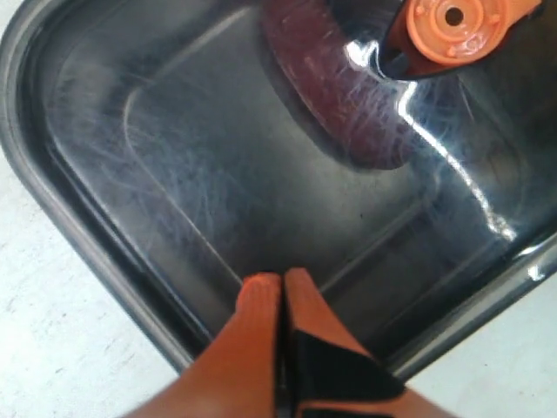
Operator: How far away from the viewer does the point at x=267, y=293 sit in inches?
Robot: roughly 3.9 inches
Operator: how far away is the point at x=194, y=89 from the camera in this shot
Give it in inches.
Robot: roughly 7.4 inches
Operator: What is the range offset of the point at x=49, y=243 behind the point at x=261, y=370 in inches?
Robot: roughly 4.5 inches
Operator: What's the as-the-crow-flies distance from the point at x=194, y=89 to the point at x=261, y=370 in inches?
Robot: roughly 5.6 inches
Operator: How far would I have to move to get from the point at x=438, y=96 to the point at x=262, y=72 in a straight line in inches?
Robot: roughly 3.1 inches
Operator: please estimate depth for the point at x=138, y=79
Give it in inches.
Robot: roughly 7.2 inches
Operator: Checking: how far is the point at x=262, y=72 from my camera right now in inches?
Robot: roughly 7.5 inches
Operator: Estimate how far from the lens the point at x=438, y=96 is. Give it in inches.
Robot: roughly 7.5 inches
